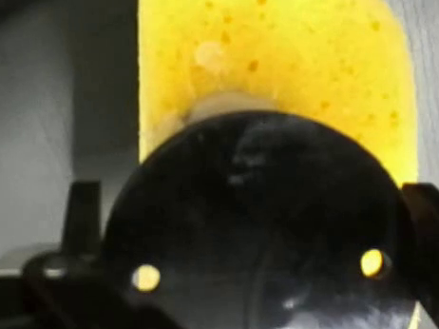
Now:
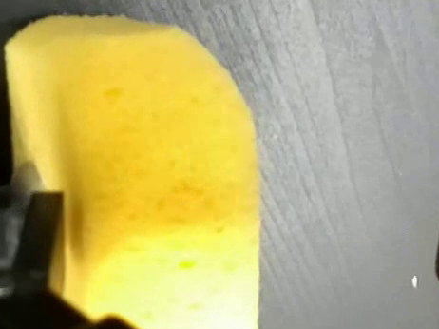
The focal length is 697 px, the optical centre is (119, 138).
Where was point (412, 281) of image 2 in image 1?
out of view
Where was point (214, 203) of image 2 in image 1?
out of view
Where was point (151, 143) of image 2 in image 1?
out of view
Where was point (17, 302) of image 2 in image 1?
on the gripper
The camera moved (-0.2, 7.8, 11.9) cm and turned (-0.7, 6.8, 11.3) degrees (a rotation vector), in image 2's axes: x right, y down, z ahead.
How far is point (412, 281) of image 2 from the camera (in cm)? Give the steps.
In image 1: out of view, so can't triangulate
Depth: about 27.1 cm
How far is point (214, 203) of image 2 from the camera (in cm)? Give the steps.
In image 1: out of view, so can't triangulate
Depth: about 15.4 cm
